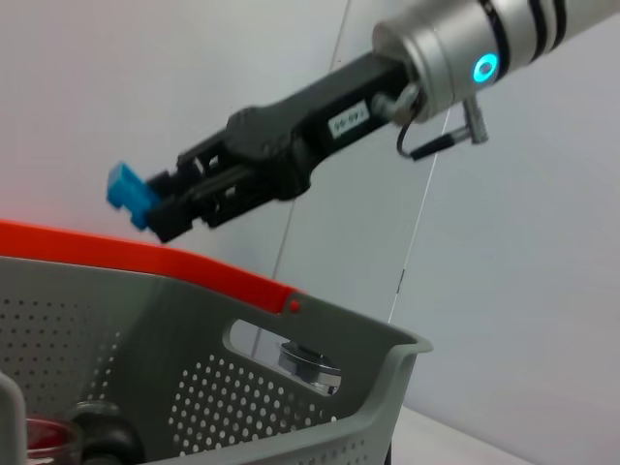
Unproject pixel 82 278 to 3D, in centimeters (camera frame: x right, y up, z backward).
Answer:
(-16.3, -3.1, -43.8)

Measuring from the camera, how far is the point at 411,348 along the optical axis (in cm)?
32.6

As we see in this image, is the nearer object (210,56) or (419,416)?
(210,56)

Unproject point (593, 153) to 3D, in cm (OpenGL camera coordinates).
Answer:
(41.5, 11.9, -85.6)

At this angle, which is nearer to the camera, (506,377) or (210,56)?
(210,56)

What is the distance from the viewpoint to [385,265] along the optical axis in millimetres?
920

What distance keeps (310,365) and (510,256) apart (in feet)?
1.47

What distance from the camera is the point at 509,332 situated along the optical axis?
886 millimetres

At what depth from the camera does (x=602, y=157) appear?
849mm

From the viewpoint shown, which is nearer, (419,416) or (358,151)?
(358,151)

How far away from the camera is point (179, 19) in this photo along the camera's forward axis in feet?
1.57

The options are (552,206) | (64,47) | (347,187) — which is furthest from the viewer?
(552,206)

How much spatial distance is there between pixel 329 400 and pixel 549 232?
0.58 metres

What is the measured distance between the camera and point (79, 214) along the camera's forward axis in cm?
44.7

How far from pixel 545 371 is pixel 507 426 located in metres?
0.10

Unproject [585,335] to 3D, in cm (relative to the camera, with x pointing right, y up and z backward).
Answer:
(39.2, -13.9, -83.0)

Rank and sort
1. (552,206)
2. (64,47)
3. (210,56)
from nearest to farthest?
(64,47) → (210,56) → (552,206)

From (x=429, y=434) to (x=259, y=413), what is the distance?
47.1cm

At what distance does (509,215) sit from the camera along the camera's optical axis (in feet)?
2.98

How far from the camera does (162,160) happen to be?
49.9 centimetres

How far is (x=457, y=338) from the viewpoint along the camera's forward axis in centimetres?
92.7

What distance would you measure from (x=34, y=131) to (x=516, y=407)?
74.8cm

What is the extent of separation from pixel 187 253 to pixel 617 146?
655 millimetres
